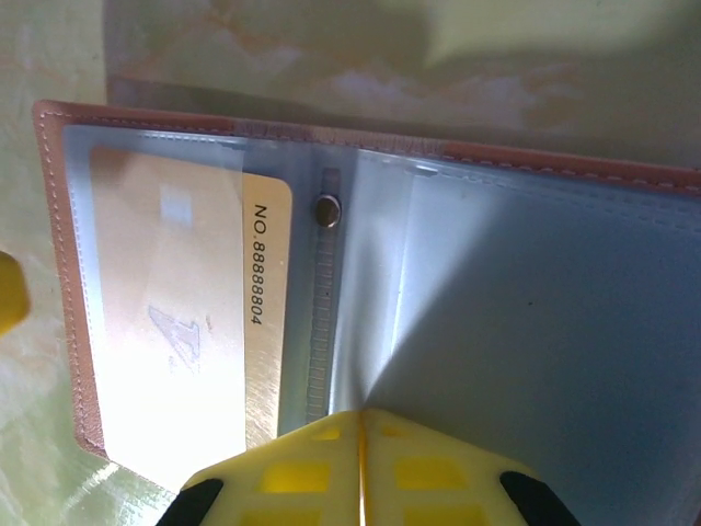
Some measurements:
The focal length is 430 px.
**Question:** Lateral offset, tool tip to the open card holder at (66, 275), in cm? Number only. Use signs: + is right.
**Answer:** -7.9

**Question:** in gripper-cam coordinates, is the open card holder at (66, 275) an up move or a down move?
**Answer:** up

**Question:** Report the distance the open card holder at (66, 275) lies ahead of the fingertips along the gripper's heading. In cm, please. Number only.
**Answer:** 3.2

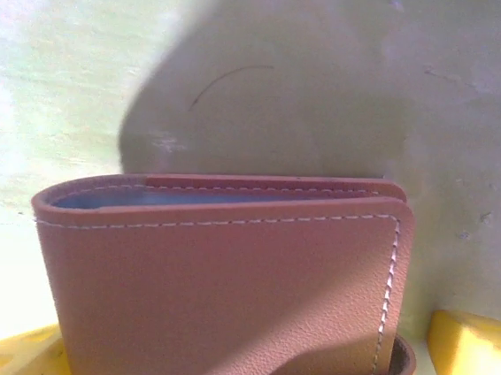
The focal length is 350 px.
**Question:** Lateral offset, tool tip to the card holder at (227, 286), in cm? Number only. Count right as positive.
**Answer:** -0.7

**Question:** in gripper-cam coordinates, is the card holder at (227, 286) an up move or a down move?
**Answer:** up

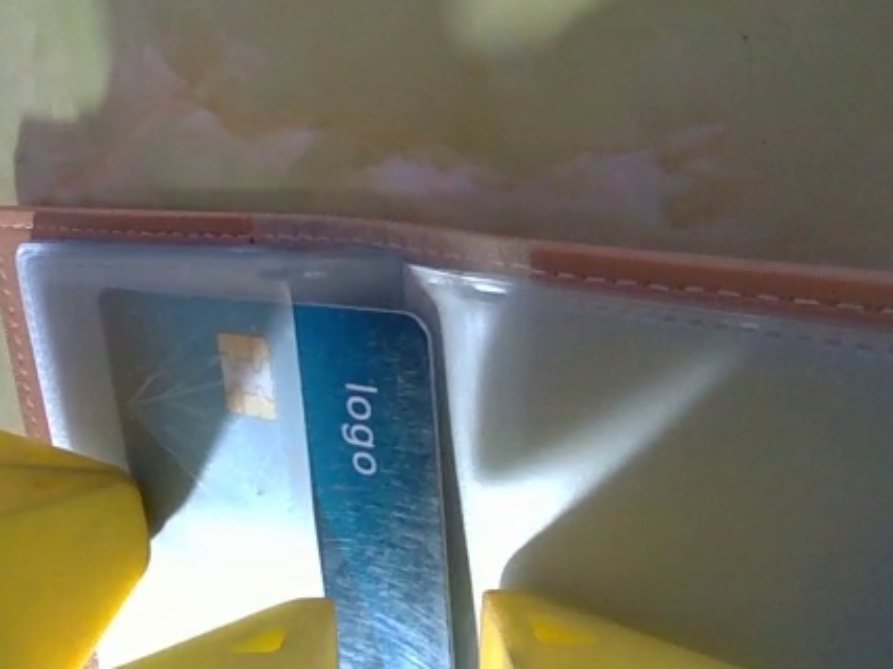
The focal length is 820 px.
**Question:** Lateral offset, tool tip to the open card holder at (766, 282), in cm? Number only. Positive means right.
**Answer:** 3.3

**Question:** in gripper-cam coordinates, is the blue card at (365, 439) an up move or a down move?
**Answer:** up

